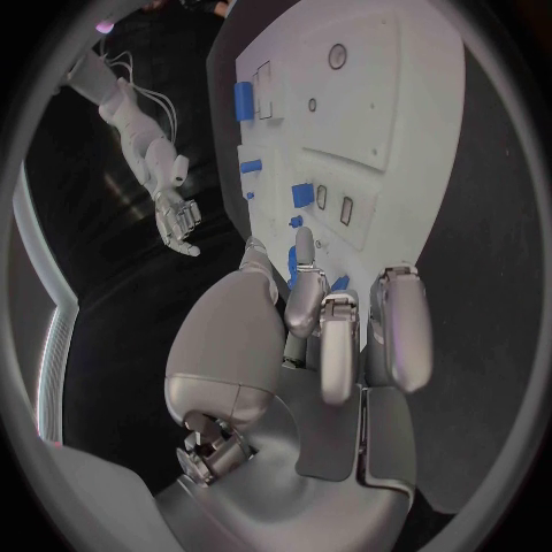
- which of the spot at pixel [224, 162] and the spot at pixel [158, 336] does the camera see from farther away
- The spot at pixel [158, 336] is the more distant one.
- Could you check which is nearer to the camera, the spot at pixel [168, 286] or the spot at pixel [359, 135]?
- The spot at pixel [359, 135], it seems.
- What's farther from the viewpoint: the spot at pixel [409, 230] or the spot at pixel [258, 153]?
- That's the spot at pixel [258, 153].
- Find the depth of the spot at pixel [248, 144].
- The camera is 283 millimetres from the spot at pixel [248, 144].
- So how far is the spot at pixel [359, 135] from the spot at pixel [224, 162]?
- They're about 466 millimetres apart.
- Judging from the image, how far is the spot at pixel [168, 286] from the spot at pixel [158, 336]?
- Around 257 millimetres, point to point.
